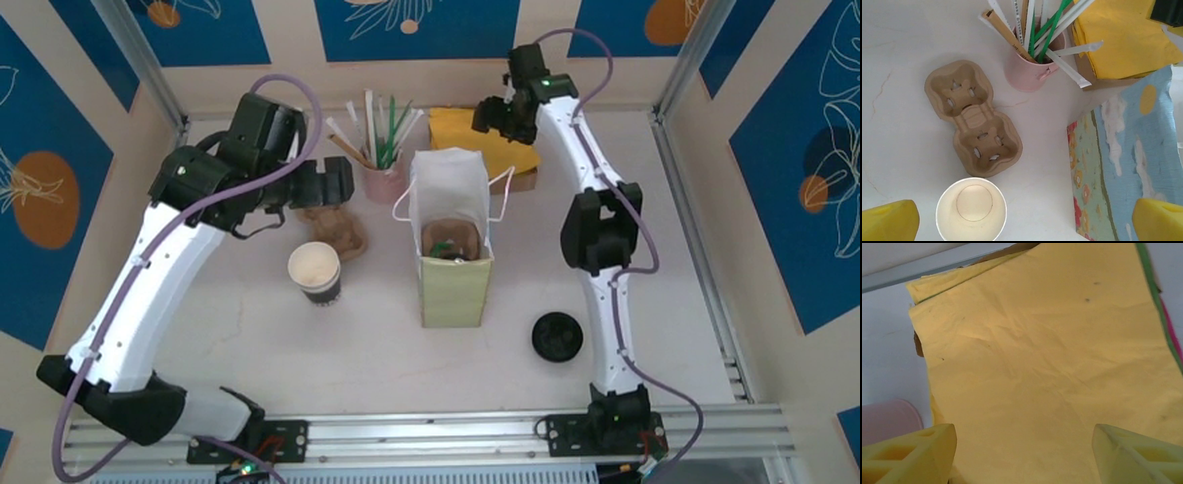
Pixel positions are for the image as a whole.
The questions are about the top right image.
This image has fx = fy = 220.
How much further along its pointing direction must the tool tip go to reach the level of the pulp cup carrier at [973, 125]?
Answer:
roughly 26.5 cm
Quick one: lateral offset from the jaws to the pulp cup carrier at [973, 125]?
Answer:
left: 8.6 cm
